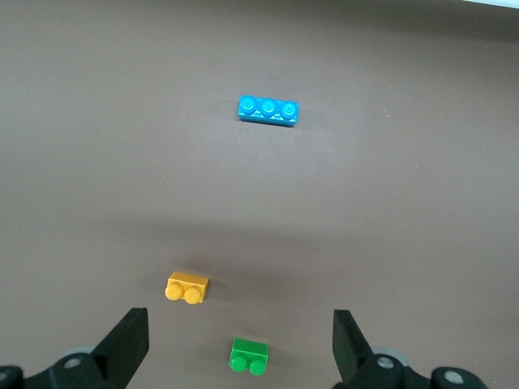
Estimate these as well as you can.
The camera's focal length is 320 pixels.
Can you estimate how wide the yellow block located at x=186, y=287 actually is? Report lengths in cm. approx. 6.3 cm
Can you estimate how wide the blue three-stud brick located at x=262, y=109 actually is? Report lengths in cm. approx. 3.9 cm
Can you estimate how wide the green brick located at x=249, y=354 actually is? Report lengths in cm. approx. 6.2 cm
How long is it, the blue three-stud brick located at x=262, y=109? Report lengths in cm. approx. 9.3 cm
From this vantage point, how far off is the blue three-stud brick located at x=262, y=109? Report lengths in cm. approx. 48.8 cm
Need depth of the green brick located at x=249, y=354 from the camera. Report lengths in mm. approx. 530 mm
